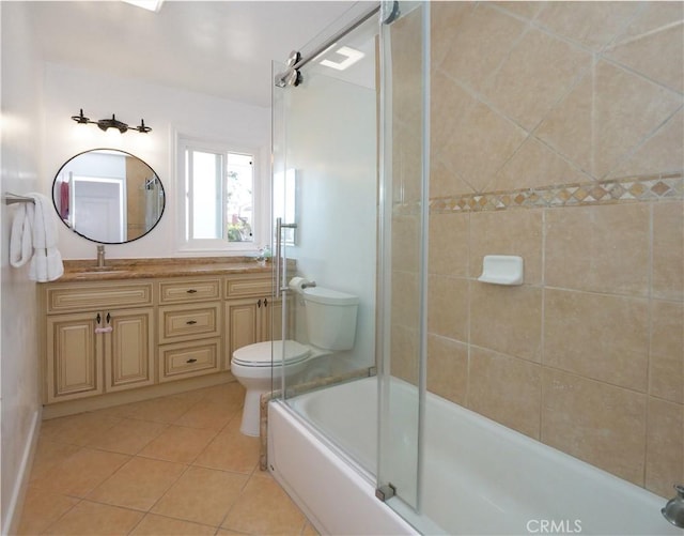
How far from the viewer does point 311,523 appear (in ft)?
4.89

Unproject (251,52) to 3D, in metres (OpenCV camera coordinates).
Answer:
(-0.57, -1.35, 2.44)

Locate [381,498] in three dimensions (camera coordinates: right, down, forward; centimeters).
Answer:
(11, 67, 114)

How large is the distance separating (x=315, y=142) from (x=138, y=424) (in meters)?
1.90

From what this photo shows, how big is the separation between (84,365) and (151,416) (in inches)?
19.7

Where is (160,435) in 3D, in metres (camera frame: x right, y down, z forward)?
(-1.00, 0.93, 2.14)

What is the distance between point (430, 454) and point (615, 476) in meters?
0.66

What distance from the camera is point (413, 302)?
3.49 ft

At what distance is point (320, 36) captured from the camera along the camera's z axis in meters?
1.69

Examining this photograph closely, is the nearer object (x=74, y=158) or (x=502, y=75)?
(x=502, y=75)

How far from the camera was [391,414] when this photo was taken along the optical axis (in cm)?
115

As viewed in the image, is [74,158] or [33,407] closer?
[33,407]

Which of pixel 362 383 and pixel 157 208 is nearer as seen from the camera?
pixel 362 383

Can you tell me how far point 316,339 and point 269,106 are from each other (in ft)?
7.54

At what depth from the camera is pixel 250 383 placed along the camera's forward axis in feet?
6.99

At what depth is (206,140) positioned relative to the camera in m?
3.24

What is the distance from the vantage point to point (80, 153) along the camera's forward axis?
2.75 m

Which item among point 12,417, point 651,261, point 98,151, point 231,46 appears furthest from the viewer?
point 98,151

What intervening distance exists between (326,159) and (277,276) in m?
0.64

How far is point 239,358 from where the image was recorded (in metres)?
2.12

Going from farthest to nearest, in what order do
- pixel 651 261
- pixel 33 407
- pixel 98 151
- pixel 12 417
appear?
1. pixel 98 151
2. pixel 33 407
3. pixel 12 417
4. pixel 651 261

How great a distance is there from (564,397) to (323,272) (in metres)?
1.16

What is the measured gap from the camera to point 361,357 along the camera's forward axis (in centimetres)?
193
